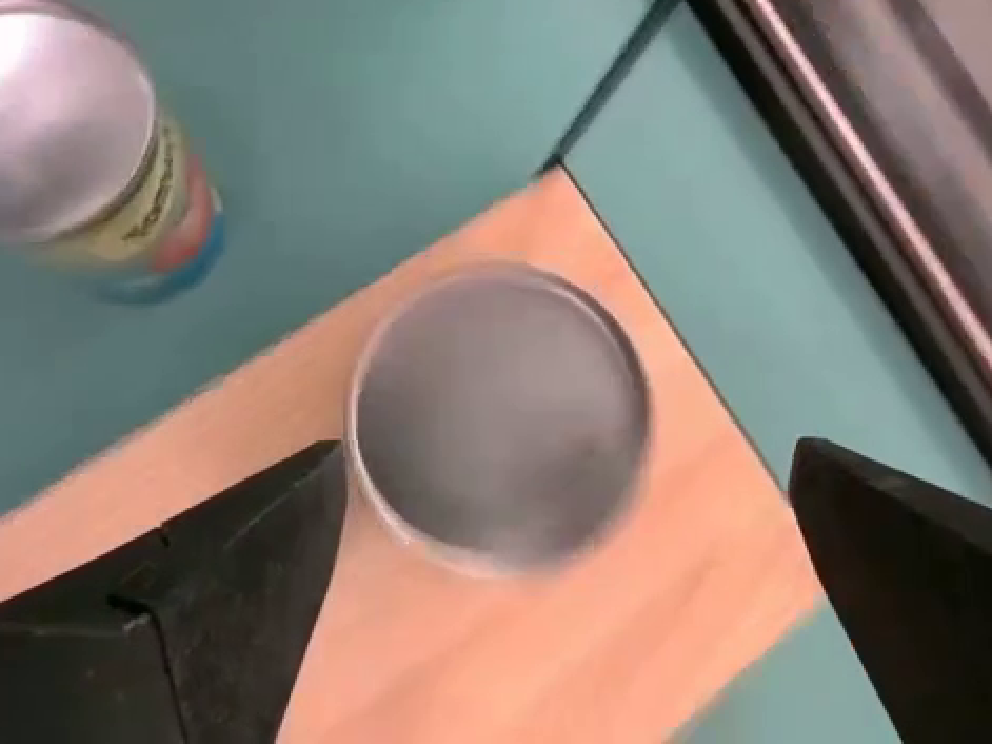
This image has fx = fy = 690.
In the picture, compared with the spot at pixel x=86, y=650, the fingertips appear higher.
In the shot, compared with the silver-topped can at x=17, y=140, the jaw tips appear lower.
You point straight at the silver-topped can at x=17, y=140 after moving 13.7cm to the left and 4.8cm up.
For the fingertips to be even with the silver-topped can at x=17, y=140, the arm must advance 8.3cm.
